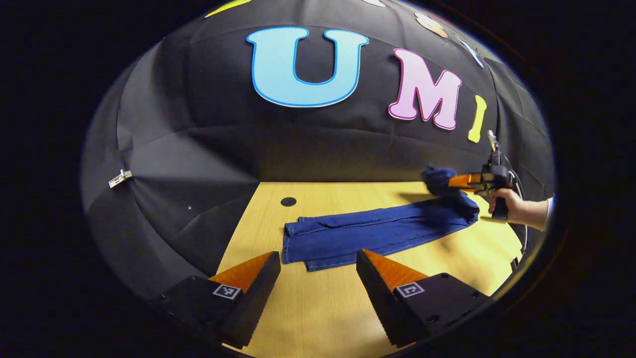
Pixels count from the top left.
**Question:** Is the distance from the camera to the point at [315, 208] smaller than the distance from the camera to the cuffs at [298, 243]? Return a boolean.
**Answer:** false

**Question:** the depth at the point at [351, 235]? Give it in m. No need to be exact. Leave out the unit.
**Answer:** 0.40

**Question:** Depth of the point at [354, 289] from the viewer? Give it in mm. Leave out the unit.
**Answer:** 257

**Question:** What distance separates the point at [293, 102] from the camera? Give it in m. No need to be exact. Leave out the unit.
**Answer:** 0.38

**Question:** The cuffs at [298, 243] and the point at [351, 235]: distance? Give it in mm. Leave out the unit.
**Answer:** 143

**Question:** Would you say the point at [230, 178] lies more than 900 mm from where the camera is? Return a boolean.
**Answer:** false

